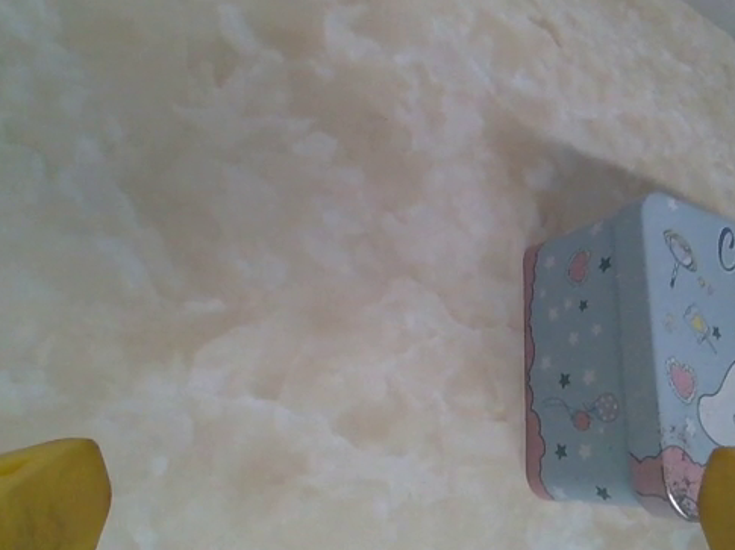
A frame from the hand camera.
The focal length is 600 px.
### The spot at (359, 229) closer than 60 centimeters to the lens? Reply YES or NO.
YES.

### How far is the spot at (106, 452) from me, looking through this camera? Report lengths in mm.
195 millimeters.

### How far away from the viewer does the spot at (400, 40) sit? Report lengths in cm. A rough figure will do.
30 centimeters.

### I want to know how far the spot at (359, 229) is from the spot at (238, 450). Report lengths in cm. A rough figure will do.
10 centimeters.

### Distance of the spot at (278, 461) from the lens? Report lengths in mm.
220 millimeters.

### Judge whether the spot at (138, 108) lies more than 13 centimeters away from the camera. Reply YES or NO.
YES.

